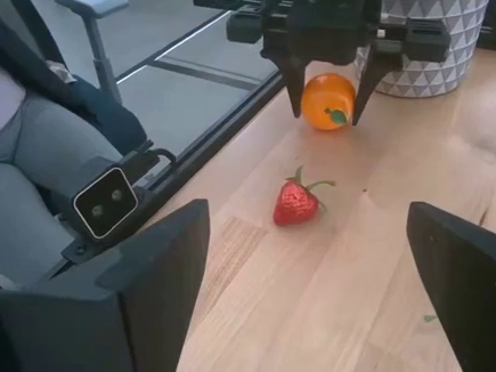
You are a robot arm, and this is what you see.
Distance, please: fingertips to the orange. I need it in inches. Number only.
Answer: 9.9
